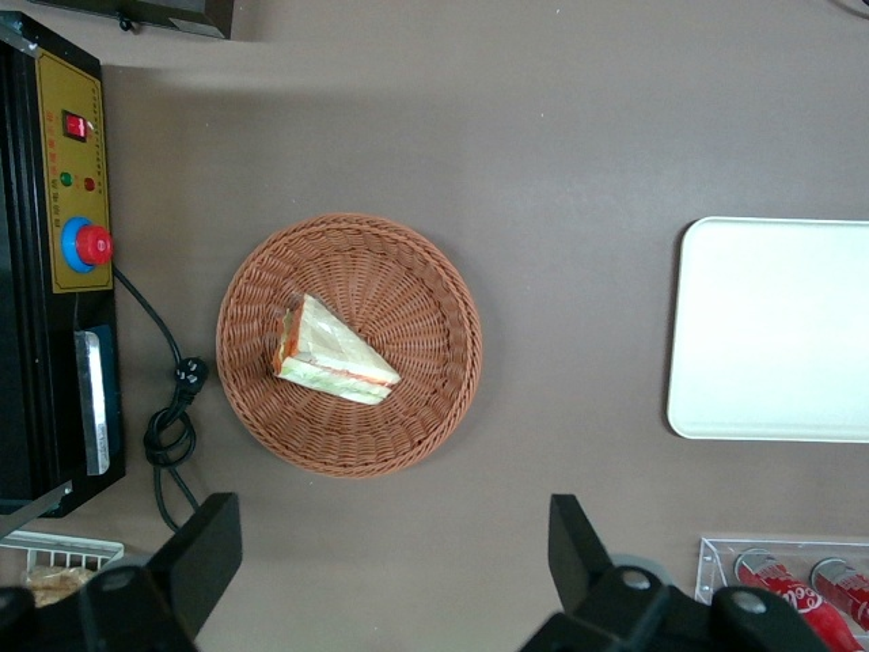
### Is the sandwich at column 321, row 353 beyond where the jaws end up after a 24 inches advance along their pointing direction?
no

### Is the sandwich at column 321, row 353 left or right of the gripper, and by how much? Answer in a sentence.
It comes to 4.0 inches to the left.

